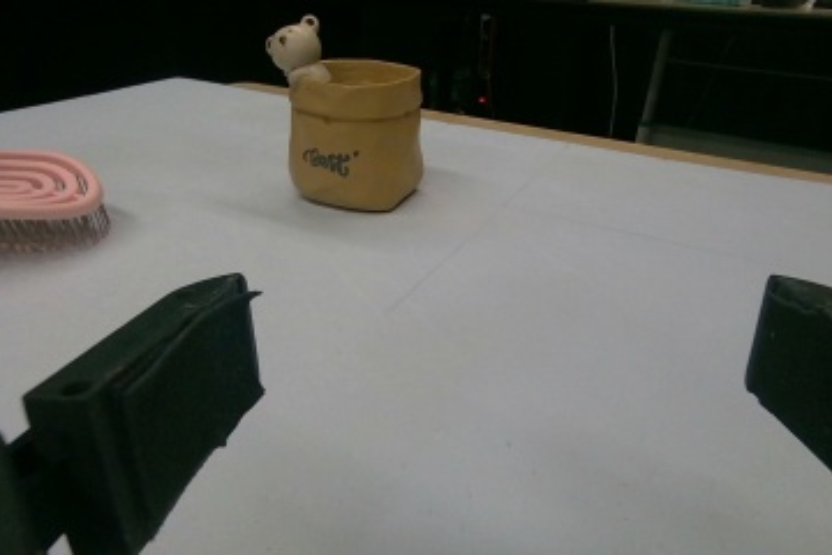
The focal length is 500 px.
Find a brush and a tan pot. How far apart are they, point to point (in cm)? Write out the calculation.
Brush: at (35, 190), depth ≈ 25.9 cm
Tan pot: at (357, 153), depth ≈ 28.9 cm
Gap across the image ≈ 16.3 cm
Depth gap = 28.9 - 25.9 = 3.0 cm
Straight-line distance = sqrt(gap across the image^2 + depth gap^2) = sqrt(16.3^2 + 3.0^2) = 16.6 cm
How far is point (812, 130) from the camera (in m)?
1.46
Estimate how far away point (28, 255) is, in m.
0.26
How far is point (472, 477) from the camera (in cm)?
15.5
